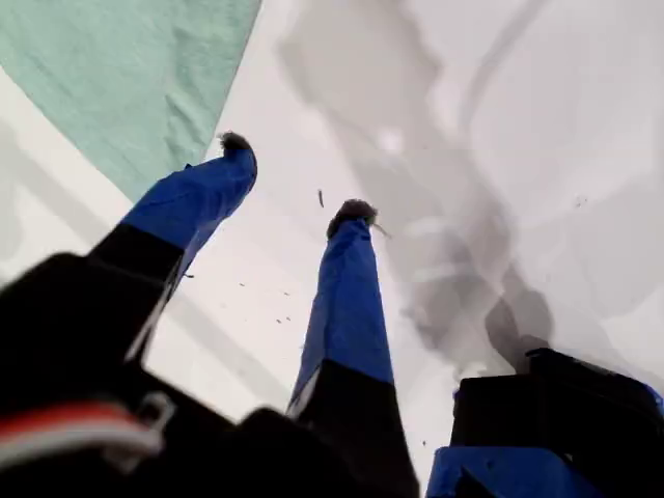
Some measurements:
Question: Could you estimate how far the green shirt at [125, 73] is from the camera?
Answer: 27.9 cm

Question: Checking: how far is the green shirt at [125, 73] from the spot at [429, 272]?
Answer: 19.6 cm

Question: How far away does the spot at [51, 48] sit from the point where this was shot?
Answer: 29.3 cm

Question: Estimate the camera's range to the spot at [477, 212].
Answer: 24.1 cm

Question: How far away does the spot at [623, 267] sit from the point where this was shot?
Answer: 23.0 cm

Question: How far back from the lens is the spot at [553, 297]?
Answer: 25.0 cm

